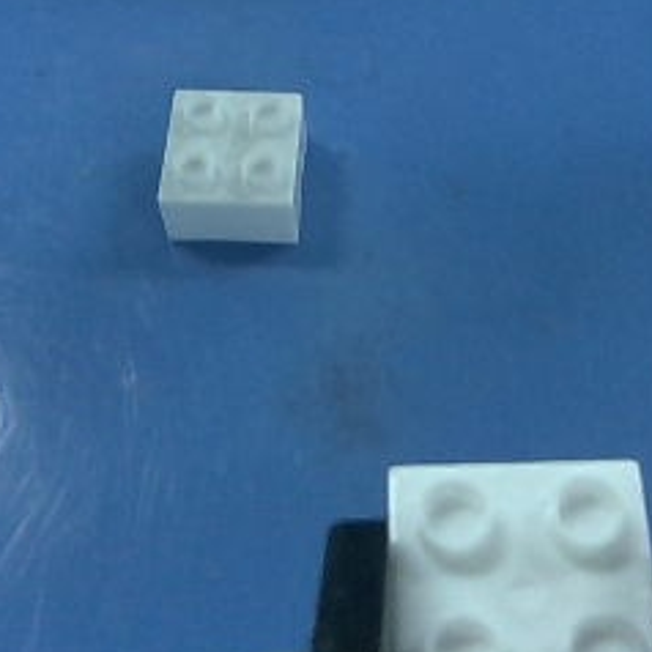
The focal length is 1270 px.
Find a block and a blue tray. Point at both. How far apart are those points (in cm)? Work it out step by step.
Block: at (234, 157), depth ≈ 30.7 cm
Blue tray: at (31, 456), depth ≈ 28.5 cm
Offset across the image ≈ 7.9 cm
Depth offset = 30.7 - 28.5 = 2.2 cm
Straight-line distance = √(offset across the image² + depth offset²) = √(7.9² + 2.2²) = 8.2 cm
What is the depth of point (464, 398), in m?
0.296
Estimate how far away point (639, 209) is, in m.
0.325
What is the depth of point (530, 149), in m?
0.335
